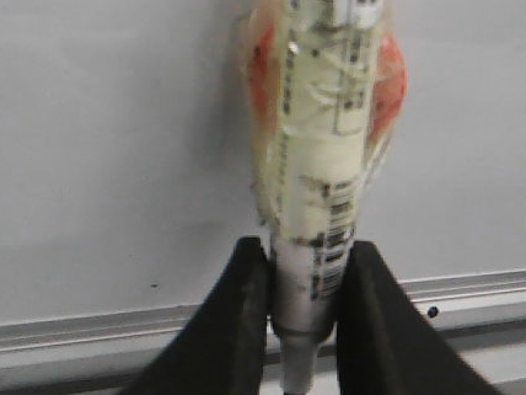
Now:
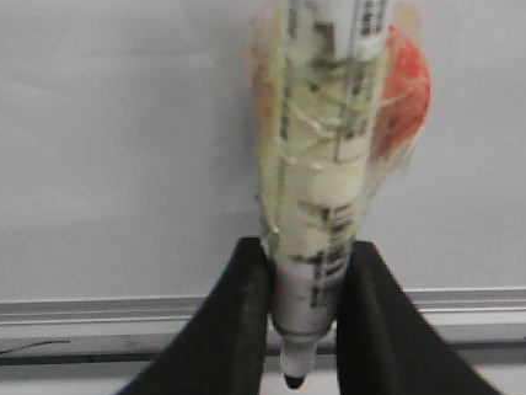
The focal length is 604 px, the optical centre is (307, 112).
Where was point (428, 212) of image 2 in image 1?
hidden
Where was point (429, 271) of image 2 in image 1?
hidden
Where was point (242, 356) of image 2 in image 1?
on the gripper
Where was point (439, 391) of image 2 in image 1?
on the gripper
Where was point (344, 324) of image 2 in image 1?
on the gripper
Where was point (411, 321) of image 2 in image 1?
on the gripper
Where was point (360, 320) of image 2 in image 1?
on the gripper
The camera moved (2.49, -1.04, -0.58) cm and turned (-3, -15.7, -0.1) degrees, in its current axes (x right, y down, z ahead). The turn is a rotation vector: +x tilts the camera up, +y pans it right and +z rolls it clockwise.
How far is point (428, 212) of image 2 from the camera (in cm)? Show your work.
In image 1: hidden, so can't triangulate
Estimated depth ~ 16.9 cm
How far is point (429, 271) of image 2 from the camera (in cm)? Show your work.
In image 1: hidden, so can't triangulate
Estimated depth ~ 18.3 cm
